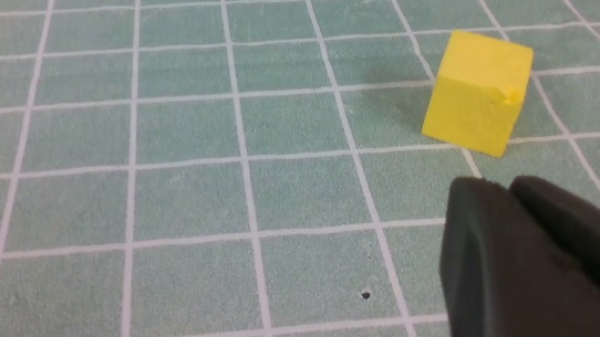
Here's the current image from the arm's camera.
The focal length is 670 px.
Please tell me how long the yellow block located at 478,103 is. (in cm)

4.9 cm.

